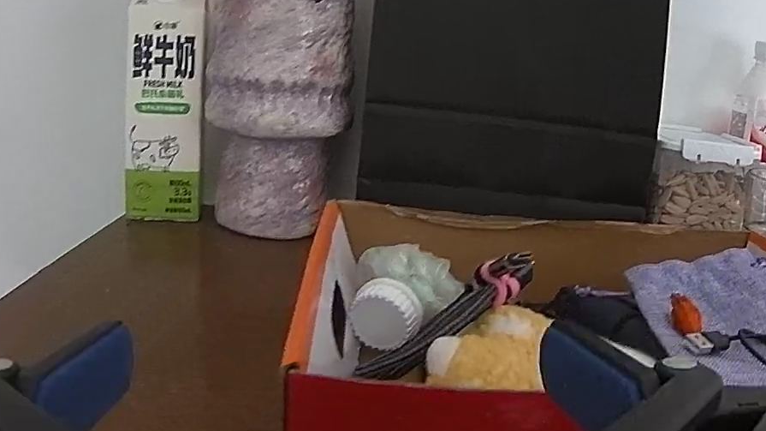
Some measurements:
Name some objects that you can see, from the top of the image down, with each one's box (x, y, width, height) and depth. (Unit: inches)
- clear plastic jar: [650, 125, 110, 106], 19.8 in
- yellow plush toy: [426, 305, 125, 86], 10.2 in

